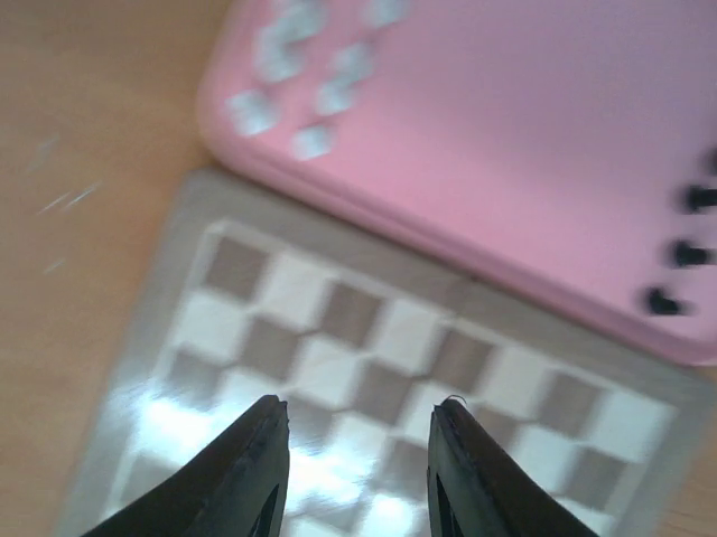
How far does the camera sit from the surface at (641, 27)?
Depth: 22 cm.
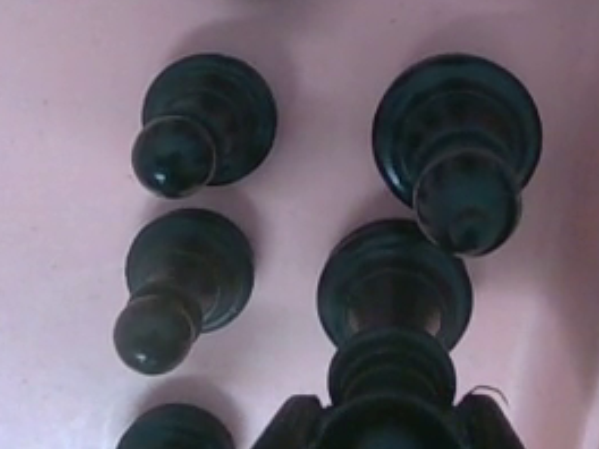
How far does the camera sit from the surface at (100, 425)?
Depth: 13 cm.
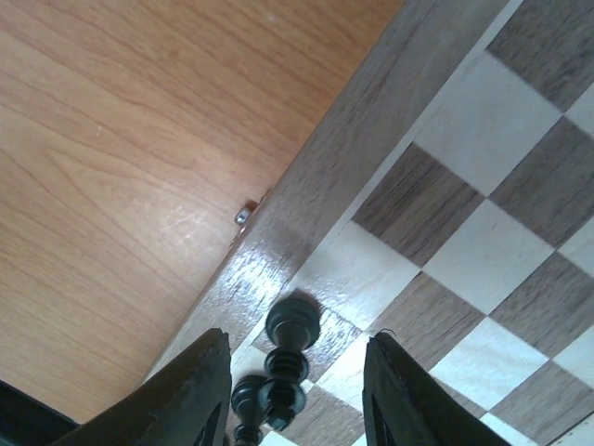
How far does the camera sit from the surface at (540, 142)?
Depth: 11 cm.
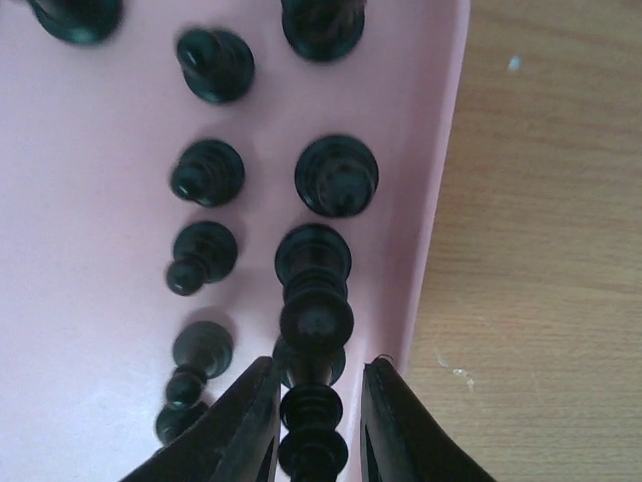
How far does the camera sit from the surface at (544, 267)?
Depth: 11 cm.
